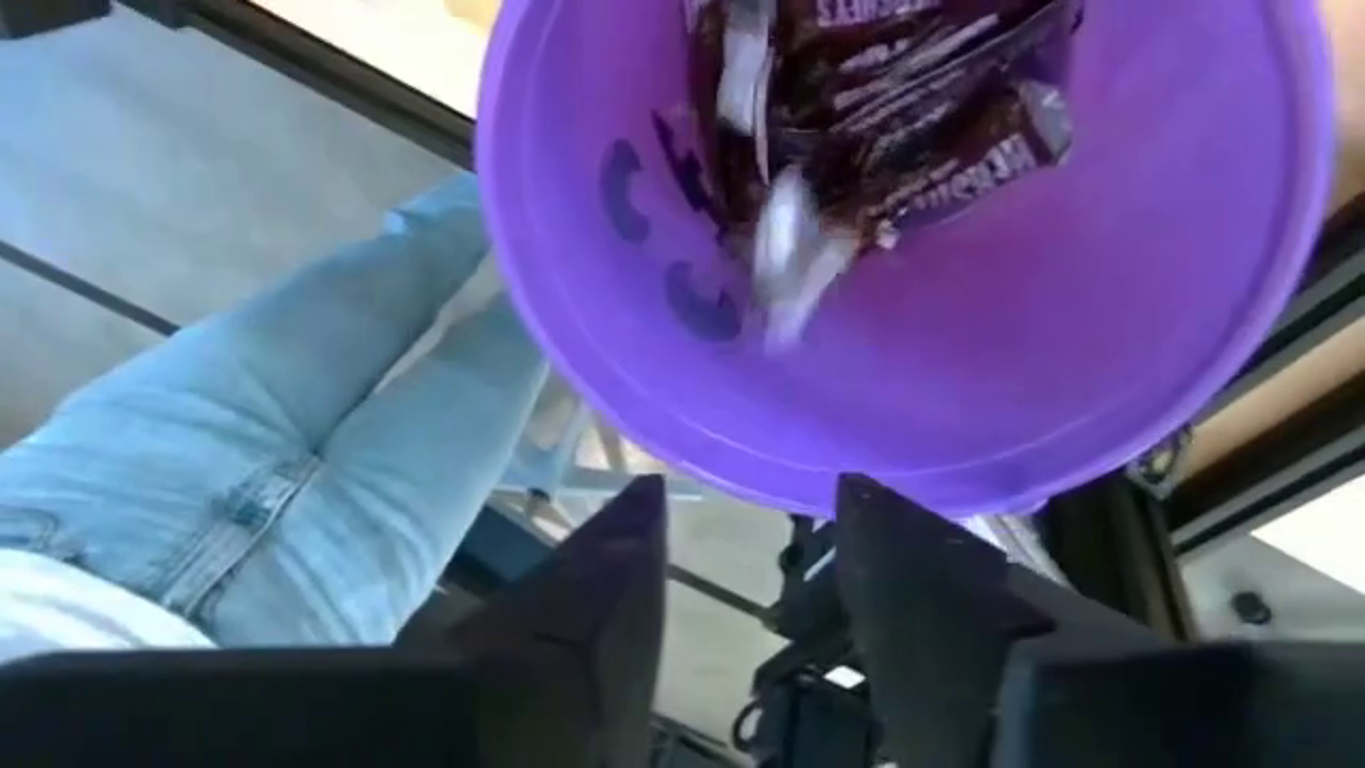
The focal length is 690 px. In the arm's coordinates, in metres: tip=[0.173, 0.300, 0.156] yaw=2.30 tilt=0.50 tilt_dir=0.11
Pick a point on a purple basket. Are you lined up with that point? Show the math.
Purple basket: at (896, 321)
Where the gripper would land: (867, 153)
Offset right in the picture ≈ 0.019 m
Offset up in the picture ≈ -0.041 m
Picture right, in the arm's axes = (cos(yaw), sin(yaw)) = (cos(2.30), sin(2.30)) = (-0.666, 0.746)
Picture up, in the arm's axes = (-sin(yaw), cos(yaw)) = (-0.746, -0.666)
Move = offset right × picture right + offset up × picture up = 0.019 × (-0.666, 0.746) + (-0.041) × (-0.746, -0.666) = (0.018, 0.041) m
Goal = tip + move = (0.173, 0.300) + (0.018, 0.041) = (0.191, 0.341) m
Length of the move = √(0.018² + 0.041²) = 0.045 m
Lined up (within 0.02 m)? 0.045 ≥ 0.02, so no
